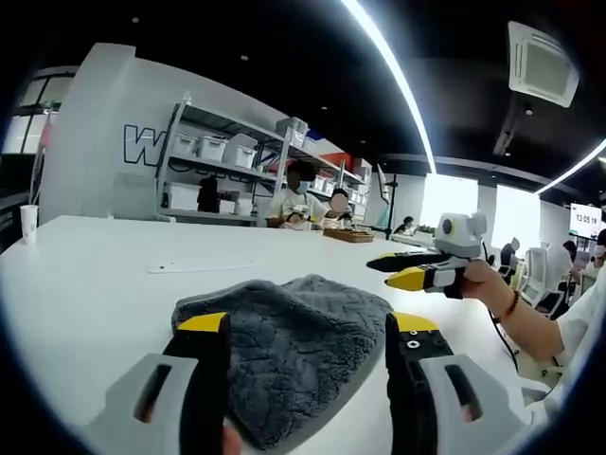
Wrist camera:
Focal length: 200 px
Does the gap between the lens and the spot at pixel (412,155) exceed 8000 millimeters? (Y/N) N
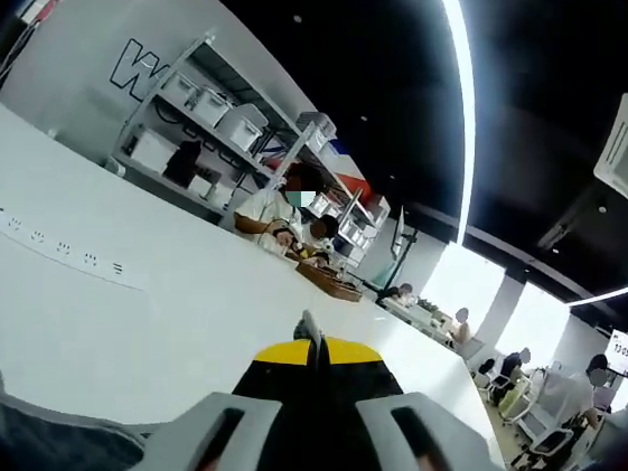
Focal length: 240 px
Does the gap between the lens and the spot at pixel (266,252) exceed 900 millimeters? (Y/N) Y
